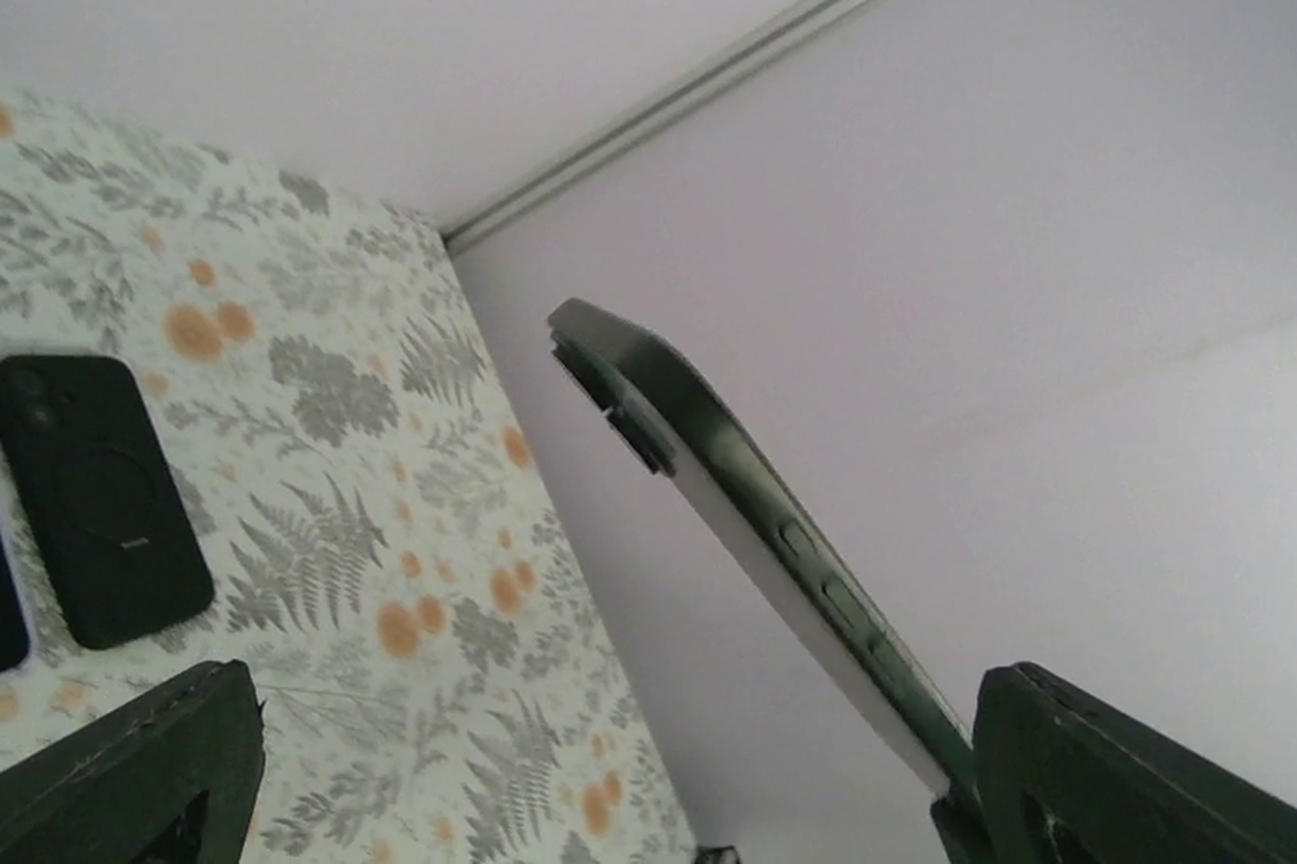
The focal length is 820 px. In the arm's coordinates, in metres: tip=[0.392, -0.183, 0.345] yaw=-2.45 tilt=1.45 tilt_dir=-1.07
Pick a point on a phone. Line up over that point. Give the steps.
Phone: pixel (98, 496)
Where the gripper would land: left of the picture
Offset right in the picture ~ 0.021 m
Offset up in the picture ~ 0.237 m
Picture right, in the arm's axes = (cos(yaw), sin(yaw)) = (cos(-2.45), sin(-2.45)) = (-0.770, -0.638)
Picture up, in the arm's axes = (-sin(yaw), cos(yaw)) = (0.638, -0.770)
Move = offset right * picture right + offset up * picture up = 0.021 * (-0.770, -0.638) + 0.237 * (0.638, -0.770) = (0.135, -0.196) m
New position = tip + move = (0.392, -0.183) + (0.135, -0.196) = (0.527, -0.379) m
Length of the move = sqrt(0.135**2 + (-0.196)**2) = 0.238 m
Lined up already (within 0.02 m)? 0.238 >= 0.02, so no
